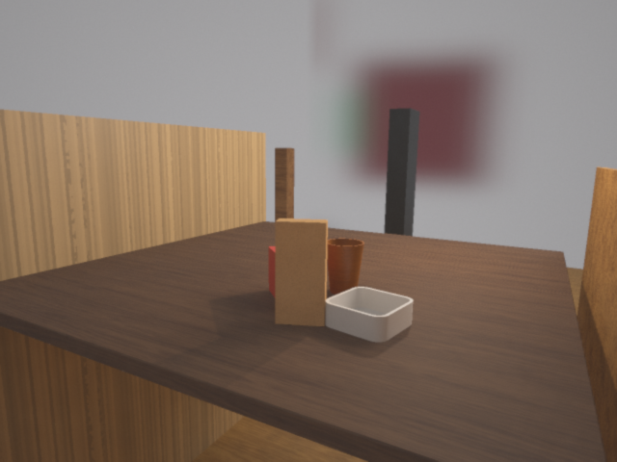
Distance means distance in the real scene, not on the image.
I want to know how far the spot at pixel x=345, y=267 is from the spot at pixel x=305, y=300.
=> 18.1 centimetres
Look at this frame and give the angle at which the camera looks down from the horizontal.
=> 10°
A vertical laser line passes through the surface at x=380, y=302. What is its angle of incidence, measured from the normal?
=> 90°
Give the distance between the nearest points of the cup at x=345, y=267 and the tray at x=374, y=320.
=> 6.9 centimetres
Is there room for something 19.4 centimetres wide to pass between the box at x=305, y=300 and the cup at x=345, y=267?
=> No
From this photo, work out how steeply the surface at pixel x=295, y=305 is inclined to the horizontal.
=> 90°
